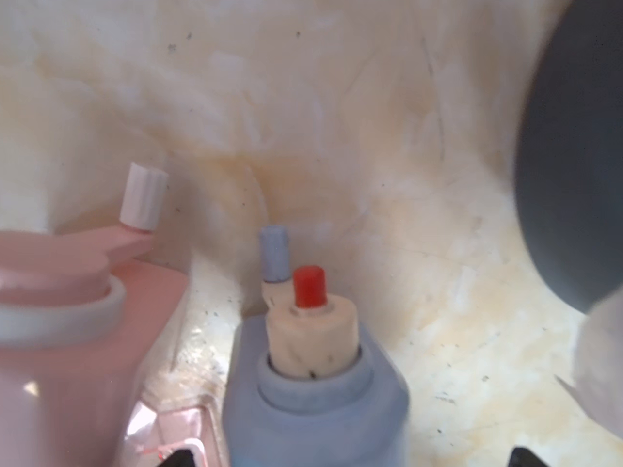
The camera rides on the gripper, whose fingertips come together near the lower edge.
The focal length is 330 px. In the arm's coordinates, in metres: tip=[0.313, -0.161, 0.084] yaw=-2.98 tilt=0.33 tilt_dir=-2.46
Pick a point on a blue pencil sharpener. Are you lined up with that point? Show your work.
Blue pencil sharpener: at (311, 447)
Going straight down, the gripper lands at: (349, 466)
Offset right in the image: about -0.012 m
Offset up in the image: about 0.018 m
Image right, in the arm's axes = (cos(yaw), sin(yaw)) = (cos(-2.98), sin(-2.98)) = (-0.987, -0.161)
Image up, in the arm's axes = (-sin(yaw), cos(yaw)) = (0.161, -0.987)
Move = offset right * image right + offset up * image up = -0.012 * (-0.987, -0.161) + 0.018 * (0.161, -0.987) = (0.015, -0.016) m
Goal = tip + move = (0.313, -0.161) + (0.015, -0.016) = (0.328, -0.177) m
Length of the move = sqrt(0.015^2 + (-0.016)^2) = 0.022 m
Lined up (within 0.02 m)? 0.022 >= 0.02, so no
